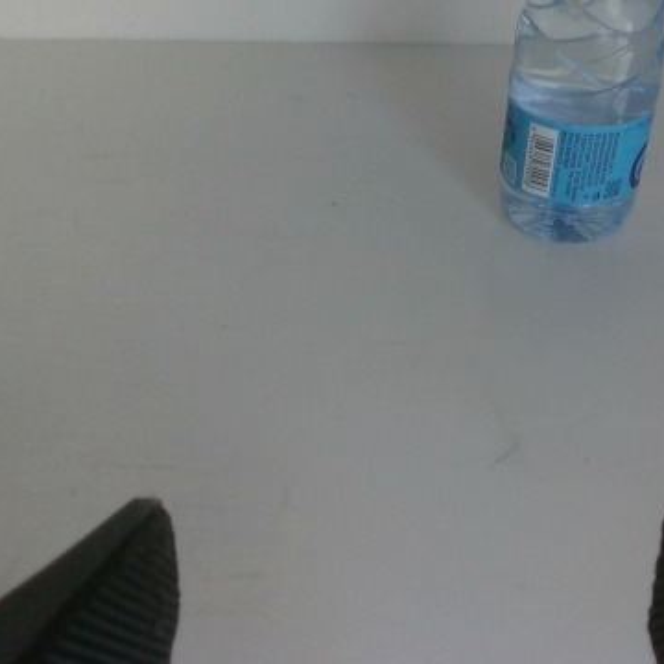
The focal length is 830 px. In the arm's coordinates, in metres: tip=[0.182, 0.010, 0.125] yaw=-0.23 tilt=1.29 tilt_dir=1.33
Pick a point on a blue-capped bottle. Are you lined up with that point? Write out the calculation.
Blue-capped bottle: at (591, 43)
Where the gripper would land, going straight down: below the image
Offset right in the image ≈ 0.080 m
Offset up in the image ≈ 0.265 m
Image right, in the arm's axes = (cos(yaw), sin(yaw)) = (cos(-0.23), sin(-0.23)) = (0.974, -0.228)
Image up, in the arm's axes = (-sin(yaw), cos(yaw)) = (0.228, 0.974)
Move = offset right × image right + offset up × image up = 0.080 × (0.974, -0.228) + 0.265 × (0.228, 0.974) = (0.138, 0.240) m
Target = tip + move = (0.182, 0.010) + (0.138, 0.240) = (0.320, 0.250) m
Length of the move = √(0.138² + 0.240²) = 0.277 m
Lined up (within 0.02 m)? 0.277 ≥ 0.02, so no
